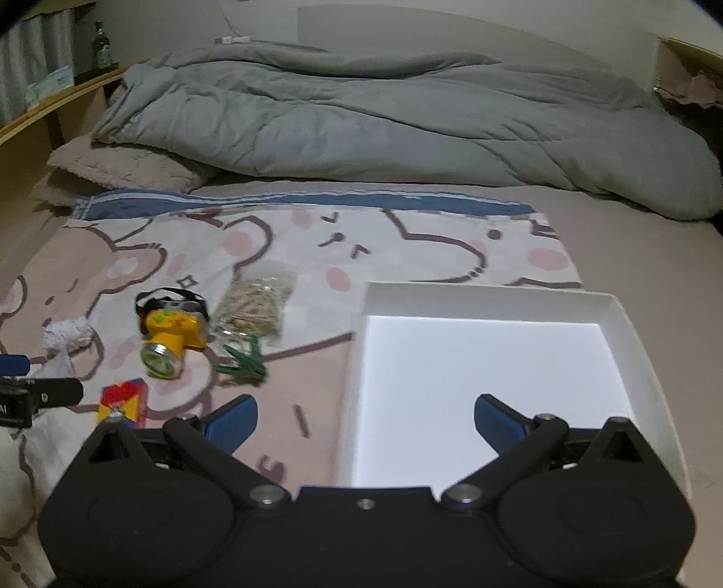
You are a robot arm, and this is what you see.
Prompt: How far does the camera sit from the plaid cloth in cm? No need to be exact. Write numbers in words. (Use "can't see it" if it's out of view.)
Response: can't see it

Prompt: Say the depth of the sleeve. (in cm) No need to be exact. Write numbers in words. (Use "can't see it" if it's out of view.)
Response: can't see it

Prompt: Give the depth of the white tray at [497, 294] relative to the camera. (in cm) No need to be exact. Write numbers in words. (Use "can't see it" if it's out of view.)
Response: Thirty-six centimetres

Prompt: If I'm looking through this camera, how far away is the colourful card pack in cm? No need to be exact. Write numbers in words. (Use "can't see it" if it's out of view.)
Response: Twenty-eight centimetres

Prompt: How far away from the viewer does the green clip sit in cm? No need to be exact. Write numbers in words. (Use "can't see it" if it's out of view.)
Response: Thirty-one centimetres

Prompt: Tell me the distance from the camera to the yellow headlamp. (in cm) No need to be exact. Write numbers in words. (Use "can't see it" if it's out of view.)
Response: Thirty-two centimetres

